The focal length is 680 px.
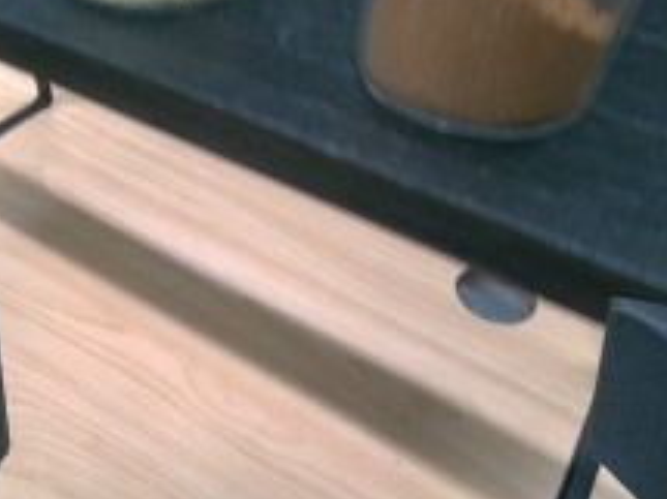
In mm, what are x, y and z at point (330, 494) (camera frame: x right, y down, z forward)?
(-2, 127, 346)

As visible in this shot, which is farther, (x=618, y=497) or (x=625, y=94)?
(x=618, y=497)

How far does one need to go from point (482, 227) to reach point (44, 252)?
35.8 cm

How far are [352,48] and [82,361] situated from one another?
0.265 m

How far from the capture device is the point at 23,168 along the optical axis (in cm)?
49.3

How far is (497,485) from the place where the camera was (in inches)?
14.42

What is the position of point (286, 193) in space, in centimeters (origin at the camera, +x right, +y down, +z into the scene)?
(-3.7, -4.2, 51.3)

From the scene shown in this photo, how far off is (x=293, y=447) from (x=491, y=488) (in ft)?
0.348

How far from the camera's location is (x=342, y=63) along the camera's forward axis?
7.78 inches

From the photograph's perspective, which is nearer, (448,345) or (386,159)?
(386,159)

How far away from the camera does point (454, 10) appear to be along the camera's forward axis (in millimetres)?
158

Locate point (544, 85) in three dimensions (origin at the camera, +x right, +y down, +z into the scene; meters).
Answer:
(0.049, -0.039, 0.170)

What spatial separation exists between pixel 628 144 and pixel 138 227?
0.351 metres

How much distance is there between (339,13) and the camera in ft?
0.720

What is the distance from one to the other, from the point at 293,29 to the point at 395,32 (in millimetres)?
50

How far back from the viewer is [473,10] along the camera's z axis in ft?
0.513

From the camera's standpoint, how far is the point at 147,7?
202 millimetres

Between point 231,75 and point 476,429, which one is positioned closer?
point 231,75

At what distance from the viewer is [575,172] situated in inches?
6.91

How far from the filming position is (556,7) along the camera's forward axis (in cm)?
15.6

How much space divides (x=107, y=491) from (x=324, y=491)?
11.3cm
